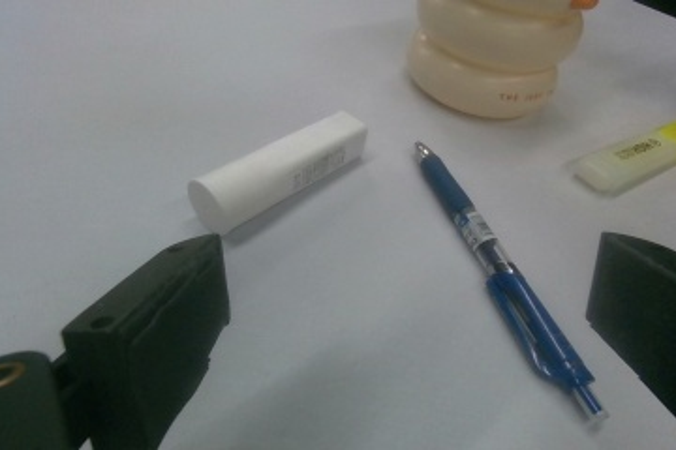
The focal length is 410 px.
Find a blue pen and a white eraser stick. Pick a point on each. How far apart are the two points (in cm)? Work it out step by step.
Blue pen: at (556, 362), depth ~ 14.3 cm
White eraser stick: at (233, 192), depth ~ 15.9 cm
Difference across the image ~ 13.4 cm
Depth difference = 15.9 - 14.3 = 1.6 cm
Straight-line distance = sqrt(difference across the image**2 + depth difference**2) = sqrt(13.4**2 + 1.6**2) = 13.5 cm
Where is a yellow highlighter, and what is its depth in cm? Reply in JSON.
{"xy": [613, 169], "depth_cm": 22.4}
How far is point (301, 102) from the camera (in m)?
0.25
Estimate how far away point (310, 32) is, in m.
0.32
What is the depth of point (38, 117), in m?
0.20
